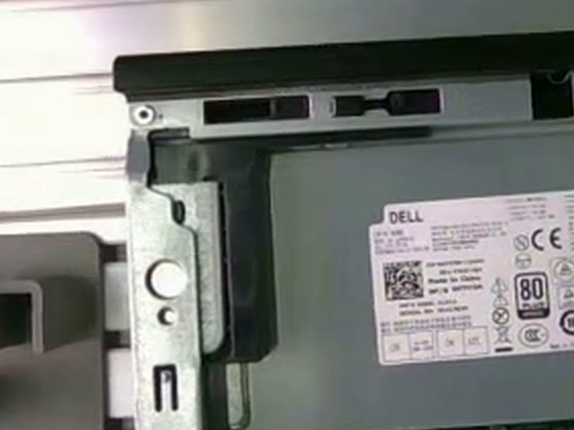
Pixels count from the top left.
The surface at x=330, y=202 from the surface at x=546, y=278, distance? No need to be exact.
6 cm
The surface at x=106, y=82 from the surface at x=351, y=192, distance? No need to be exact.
21 cm
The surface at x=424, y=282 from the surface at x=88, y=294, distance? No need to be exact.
21 cm
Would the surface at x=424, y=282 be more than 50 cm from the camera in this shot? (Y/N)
N
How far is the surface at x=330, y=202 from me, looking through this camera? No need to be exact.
22 cm
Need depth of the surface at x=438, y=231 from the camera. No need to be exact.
21 cm
